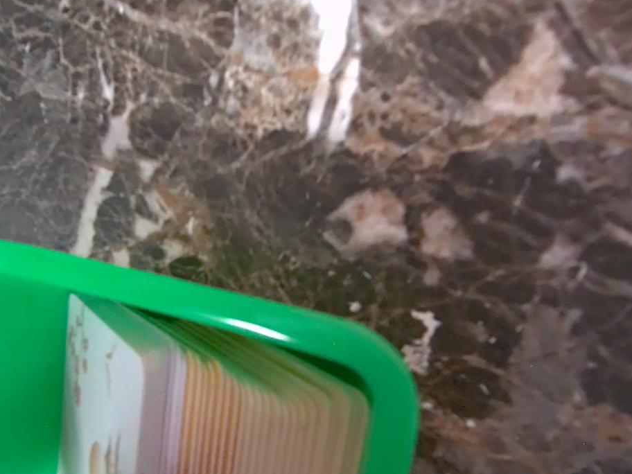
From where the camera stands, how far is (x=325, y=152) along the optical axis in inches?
4.15

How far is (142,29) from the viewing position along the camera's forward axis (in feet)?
0.38

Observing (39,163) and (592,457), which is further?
(39,163)

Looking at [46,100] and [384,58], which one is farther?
[46,100]

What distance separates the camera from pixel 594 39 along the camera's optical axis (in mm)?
94

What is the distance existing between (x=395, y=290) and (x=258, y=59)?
56 millimetres

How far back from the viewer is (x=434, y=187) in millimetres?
100

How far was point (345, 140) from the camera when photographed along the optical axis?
104 mm

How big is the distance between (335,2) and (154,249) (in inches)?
2.57

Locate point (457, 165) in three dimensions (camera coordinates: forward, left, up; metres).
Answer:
(0.099, -0.027, 0.012)

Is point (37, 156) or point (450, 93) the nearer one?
point (450, 93)

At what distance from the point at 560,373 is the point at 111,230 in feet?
0.35

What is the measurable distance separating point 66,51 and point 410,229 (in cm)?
9.8

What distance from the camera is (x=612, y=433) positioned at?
0.09 m

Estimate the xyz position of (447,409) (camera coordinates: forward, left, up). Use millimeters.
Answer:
(98, -27, -34)

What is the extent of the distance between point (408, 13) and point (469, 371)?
67 mm

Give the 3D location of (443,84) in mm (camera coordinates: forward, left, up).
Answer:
(100, -23, 26)

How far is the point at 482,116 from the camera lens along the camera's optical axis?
98mm

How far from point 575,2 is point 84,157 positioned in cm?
11.0

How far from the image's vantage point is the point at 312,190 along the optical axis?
4.16 inches

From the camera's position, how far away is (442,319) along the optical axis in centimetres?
9.8
